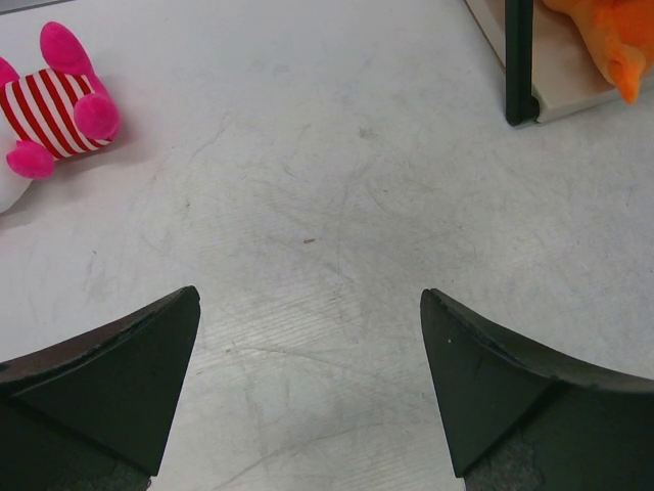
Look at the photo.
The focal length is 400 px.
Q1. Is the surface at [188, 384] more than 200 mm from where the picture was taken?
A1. yes

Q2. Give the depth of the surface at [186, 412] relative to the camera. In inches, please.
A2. 13.3 in

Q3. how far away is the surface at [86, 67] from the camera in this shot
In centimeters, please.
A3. 36.6 cm

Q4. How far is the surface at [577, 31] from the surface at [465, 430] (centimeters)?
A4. 48.4 cm

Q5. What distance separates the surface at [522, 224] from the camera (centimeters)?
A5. 39.1 cm

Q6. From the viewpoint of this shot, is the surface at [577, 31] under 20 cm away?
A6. no

